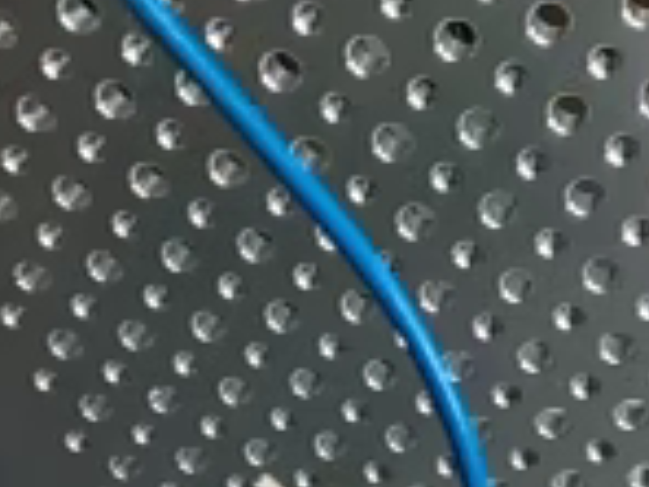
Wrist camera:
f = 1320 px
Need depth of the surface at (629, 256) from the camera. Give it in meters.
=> 0.296
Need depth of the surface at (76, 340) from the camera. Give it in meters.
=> 0.353
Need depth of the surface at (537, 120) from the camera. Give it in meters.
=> 0.287
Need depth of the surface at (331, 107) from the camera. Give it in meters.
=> 0.301
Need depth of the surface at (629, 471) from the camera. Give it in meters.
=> 0.326
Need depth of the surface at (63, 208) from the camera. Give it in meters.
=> 0.330
